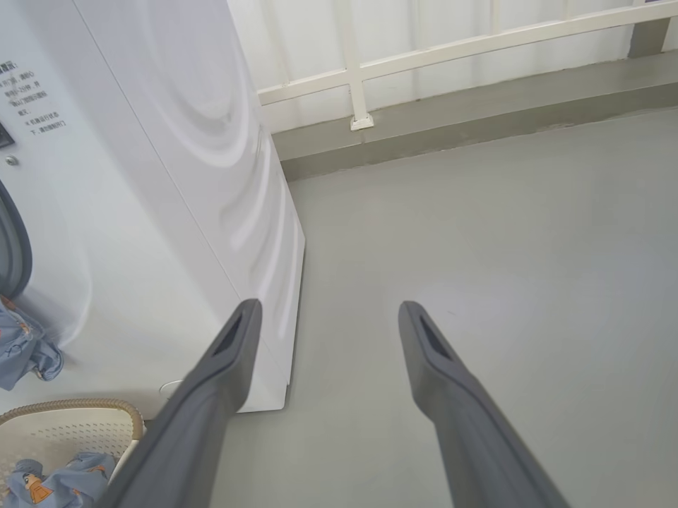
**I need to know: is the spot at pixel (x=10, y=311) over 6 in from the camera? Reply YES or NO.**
YES.

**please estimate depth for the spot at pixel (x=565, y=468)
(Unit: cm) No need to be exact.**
39 cm.

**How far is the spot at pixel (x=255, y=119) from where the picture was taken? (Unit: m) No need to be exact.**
0.57 m.

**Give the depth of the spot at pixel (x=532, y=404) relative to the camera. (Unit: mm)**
451 mm.

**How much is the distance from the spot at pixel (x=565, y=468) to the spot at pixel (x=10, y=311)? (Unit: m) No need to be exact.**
0.64 m.

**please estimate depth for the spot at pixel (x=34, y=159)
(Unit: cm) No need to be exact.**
26 cm.

